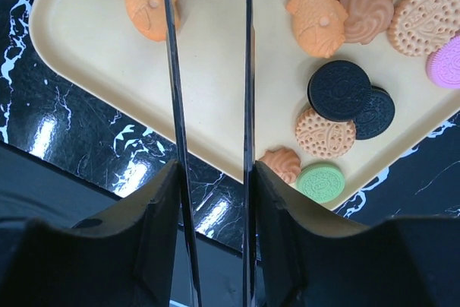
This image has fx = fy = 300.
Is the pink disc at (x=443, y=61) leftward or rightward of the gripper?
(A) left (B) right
(B) right
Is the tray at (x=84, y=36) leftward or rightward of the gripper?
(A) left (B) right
(A) left
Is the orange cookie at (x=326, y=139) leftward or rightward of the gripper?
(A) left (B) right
(B) right
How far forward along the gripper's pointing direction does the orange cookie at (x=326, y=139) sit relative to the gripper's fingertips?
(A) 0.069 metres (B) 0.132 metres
(A) 0.069 metres
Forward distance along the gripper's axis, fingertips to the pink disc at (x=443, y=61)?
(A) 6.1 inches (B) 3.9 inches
(B) 3.9 inches
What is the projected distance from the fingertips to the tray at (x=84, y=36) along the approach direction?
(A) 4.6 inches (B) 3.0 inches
(A) 4.6 inches
